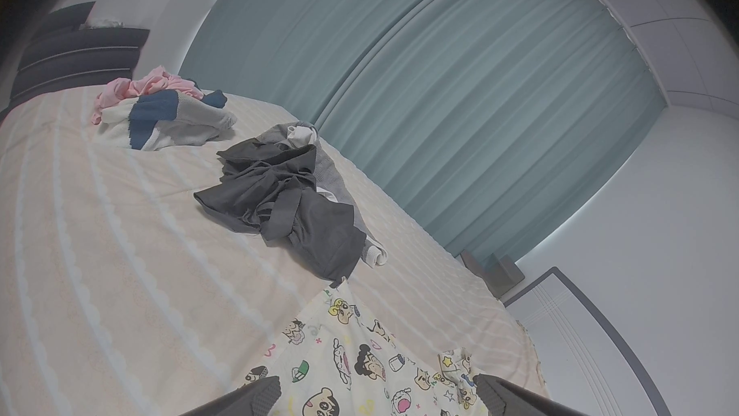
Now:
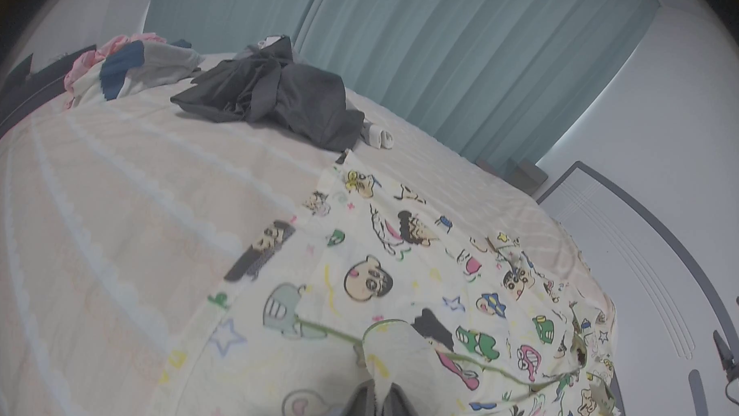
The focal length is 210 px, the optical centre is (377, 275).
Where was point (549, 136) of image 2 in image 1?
[532, 237]
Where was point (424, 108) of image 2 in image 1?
[425, 196]
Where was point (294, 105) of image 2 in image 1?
[306, 240]
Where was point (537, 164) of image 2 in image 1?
[516, 262]
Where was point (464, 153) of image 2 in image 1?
[451, 246]
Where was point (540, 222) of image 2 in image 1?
[505, 337]
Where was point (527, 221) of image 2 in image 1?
[493, 335]
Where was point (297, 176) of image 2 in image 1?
[299, 320]
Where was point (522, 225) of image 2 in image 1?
[487, 339]
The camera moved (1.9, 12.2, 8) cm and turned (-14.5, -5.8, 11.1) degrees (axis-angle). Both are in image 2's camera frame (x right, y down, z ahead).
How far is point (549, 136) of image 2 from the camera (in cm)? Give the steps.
Same point in image 1: (532, 237)
Lens distortion: too large to triangulate
Estimated depth: about 102.0 cm
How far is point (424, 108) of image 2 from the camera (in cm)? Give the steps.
Same point in image 1: (425, 196)
Lens distortion: too large to triangulate
Estimated depth: about 105.4 cm
